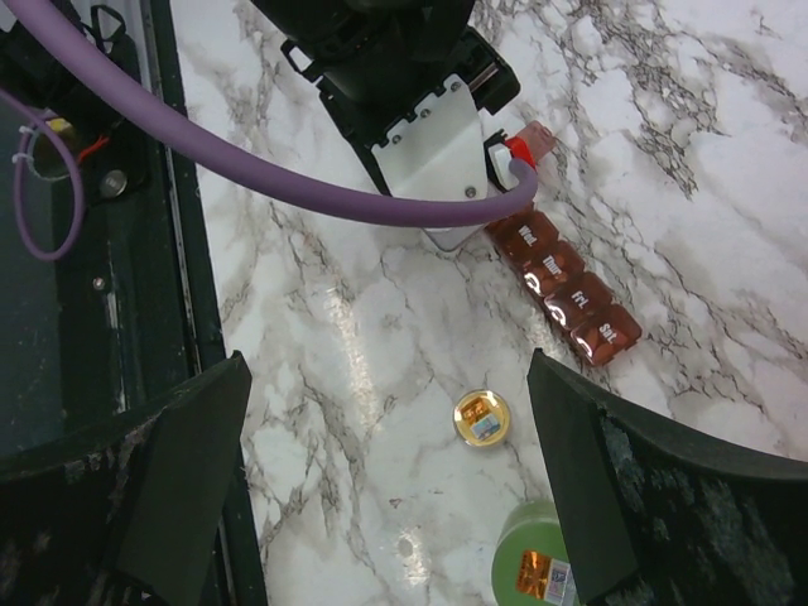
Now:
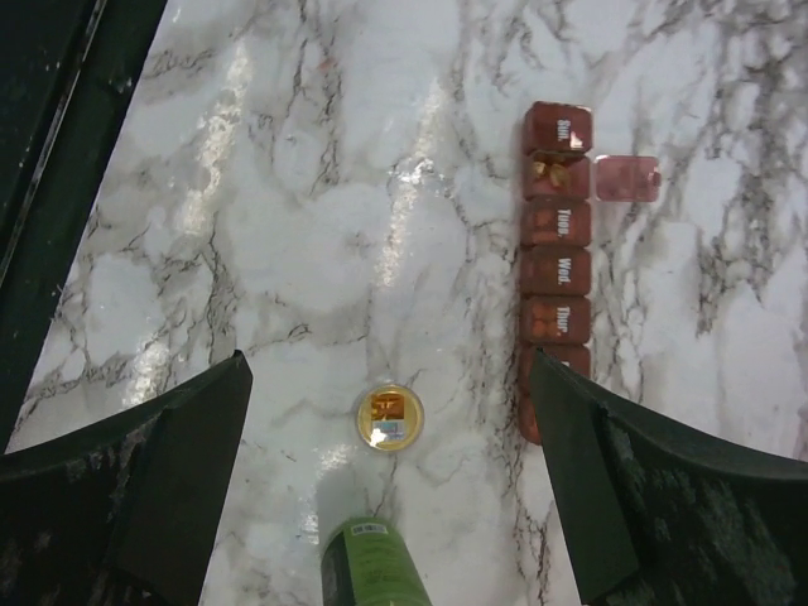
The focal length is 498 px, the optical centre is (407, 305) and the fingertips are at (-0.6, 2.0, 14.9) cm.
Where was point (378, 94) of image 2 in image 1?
[345, 230]
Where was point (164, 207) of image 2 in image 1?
[270, 383]
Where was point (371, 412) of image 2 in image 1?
[466, 422]
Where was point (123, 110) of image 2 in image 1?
[223, 347]
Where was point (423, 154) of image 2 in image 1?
[393, 241]
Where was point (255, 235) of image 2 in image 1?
[327, 362]
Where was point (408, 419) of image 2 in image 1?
[494, 410]
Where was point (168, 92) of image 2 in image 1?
[238, 319]
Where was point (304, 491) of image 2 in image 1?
[463, 511]
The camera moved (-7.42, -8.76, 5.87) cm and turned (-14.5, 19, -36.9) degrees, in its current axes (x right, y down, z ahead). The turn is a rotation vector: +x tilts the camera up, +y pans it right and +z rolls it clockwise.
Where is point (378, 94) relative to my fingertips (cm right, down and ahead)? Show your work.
Match in image 1: (345, 230)
Lens distortion: small
Corrected for the turn = (345, 230) rotated by (14.5, -19, 36.9) degrees = (277, 4)
Disparity in x = 277 − 378 = -101 px
Pixels from centre = 277 − 407 = -130 px
Depth = (focal length × move right − pixels from centre × move ahead) ÷ disparity = (498 × (-7.42) − (-130) × 5.87) ÷ (-101) = (-3695.16 − (-763.1)) ÷ (-101) = -2932.06 ÷ (-101) = 29.0 cm
Right of the camera ≈ -1.7 cm
Down from the camera ≈ -12.5 cm
Offset = (right, down, depth) − fingertips = (-1.7, -12.5, 29.0) − (-0.6, 2.0, 14.9) = (-1.1, -14.5, 14.1) cm
Between the fingers? no
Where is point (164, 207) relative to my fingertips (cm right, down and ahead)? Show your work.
Match in image 1: (270, 383)
Lens distortion: small
Corrected for the turn = (270, 383) rotated by (14.5, -19, 36.9) degrees = (92, 90)
Disparity in y = 90 − 207 = -117 px
Pixels from centre = 90 − 305 = -215 px
Depth = (focal length × move down − pixels from centre × move ahead) ÷ disparity = (498 × (-8.76) − (-215) × 5.87) ÷ (-117) = (-4362.48 − (-1262.05)) ÷ (-117) = -3100.43 ÷ (-117) = 26.5 cm
Right of the camera ≈ -13.1 cm
Down from the camera ≈ -5.3 cm
Offset = (right, down, depth) − fingertips = (-13.1, -5.3, 26.5) − (-0.6, 2.0, 14.9) = (-12.5, -7.3, 11.6) cm
Between the fingers? no
